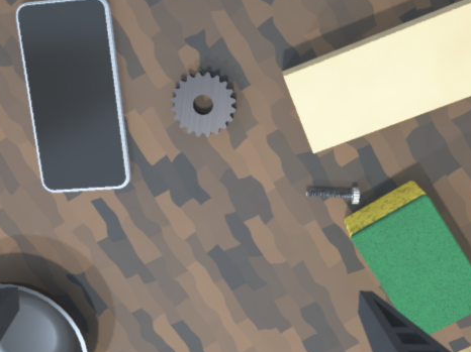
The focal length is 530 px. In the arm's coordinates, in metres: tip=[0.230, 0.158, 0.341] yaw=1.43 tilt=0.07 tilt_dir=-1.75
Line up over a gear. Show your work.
Gear: at (189, 108)
Spot straight below the gripper: (240, 119)
Gap right in the picture ≈ -0.037 m
Gap up in the picture ≈ 0.009 m
Picture right, in the arm's axes = (cos(yaw), sin(yaw)) = (cos(1.43), sin(1.43)) = (0.140, 0.990)
Picture up, in the arm's axes = (-sin(yaw), cos(yaw)) = (-0.990, 0.140)
Move = gap right · picture right + gap up · picture up = -0.037 · (0.140, 0.990) + 0.009 · (-0.990, 0.140) = (-0.014, -0.035) m
Goal = tip + move = (0.230, 0.158) + (-0.014, -0.035) = (0.216, 0.123) m
Length of the move = √((-0.014)² + (-0.035)²) = 0.038 m
Lined up before the move (within 0.02 m)? 0.038 ≥ 0.02, so no
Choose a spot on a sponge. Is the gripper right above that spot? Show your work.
Sponge: at (416, 258)
Spot straight below the gripper: (240, 119)
Gap right in the picture ≈ 0.123 m
Gap up in the picture ≈ -0.088 m
Picture right, in the arm's axes = (cos(yaw), sin(yaw)) = (cos(1.43), sin(1.43)) = (0.140, 0.990)
Picture up, in the arm's axes = (-sin(yaw), cos(yaw)) = (-0.990, 0.140)
Move = gap right · picture right + gap up · picture up = 0.123 · (0.140, 0.990) + (-0.088) · (-0.990, 0.140) = (0.104, 0.109) m
Goal = tip + move = (0.230, 0.158) + (0.104, 0.109) = (0.334, 0.267) m
Length of the move = √(0.104² + 0.109²) = 0.151 m
Lined up (within 0.02 m)? 0.151 ≥ 0.02, so no
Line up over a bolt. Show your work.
Bolt: at (334, 194)
Spot straight below the gripper: (240, 119)
Gap right in the picture ≈ 0.069 m
Gap up in the picture ≈ -0.054 m
Picture right, in the arm's axes = (cos(yaw), sin(yaw)) = (cos(1.43), sin(1.43)) = (0.140, 0.990)
Picture up, in the arm's axes = (-sin(yaw), cos(yaw)) = (-0.990, 0.140)
Move = gap right · picture right + gap up · picture up = 0.069 · (0.140, 0.990) + (-0.054) · (-0.990, 0.140) = (0.063, 0.061) m
Goal = tip + move = (0.230, 0.158) + (0.063, 0.061) = (0.293, 0.219) m
Length of the move = √(0.063² + 0.061²) = 0.088 m
Lined up before the move (within 0.02 m)? 0.088 ≥ 0.02, so no
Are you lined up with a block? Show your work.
Block: at (419, 66)
Spot straight below the gripper: (240, 119)
Gap right in the picture ≈ 0.116 m
Gap up in the picture ≈ 0.043 m
Picture right, in the arm's axes = (cos(yaw), sin(yaw)) = (cos(1.43), sin(1.43)) = (0.140, 0.990)
Picture up, in the arm's axes = (-sin(yaw), cos(yaw)) = (-0.990, 0.140)
Move = gap right · picture right + gap up · picture up = 0.116 · (0.140, 0.990) + 0.043 · (-0.990, 0.140) = (-0.026, 0.121) m
Goal = tip + move = (0.230, 0.158) + (-0.026, 0.121) = (0.204, 0.279) m
Length of the move = √((-0.026)² + 0.121²) = 0.124 m
Lined up (within 0.02 m)? 0.124 ≥ 0.02, so no
